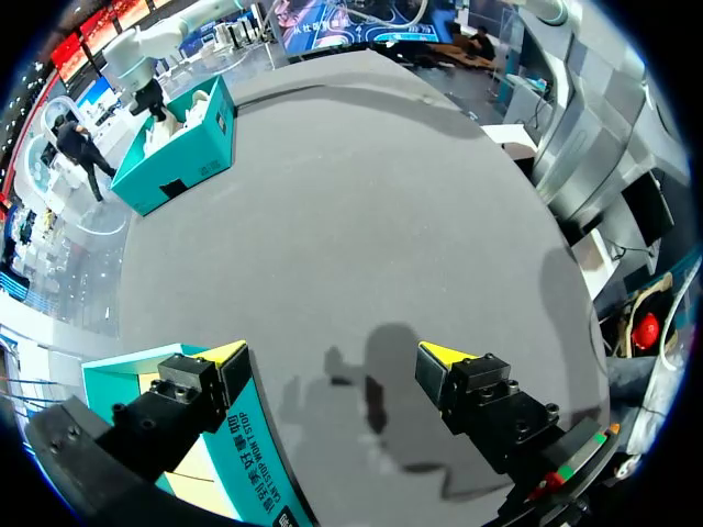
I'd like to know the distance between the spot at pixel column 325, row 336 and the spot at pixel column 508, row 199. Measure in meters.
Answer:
Roughly 0.407 m.
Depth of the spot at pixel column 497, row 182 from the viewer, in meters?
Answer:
About 0.368 m from the camera.
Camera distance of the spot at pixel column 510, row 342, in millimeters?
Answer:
Estimated at 262 mm.
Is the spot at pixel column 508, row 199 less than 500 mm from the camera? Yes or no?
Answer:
Yes
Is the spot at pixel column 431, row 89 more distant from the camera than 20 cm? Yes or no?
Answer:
Yes
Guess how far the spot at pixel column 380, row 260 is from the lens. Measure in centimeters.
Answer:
Roughly 33.3 cm from the viewpoint.
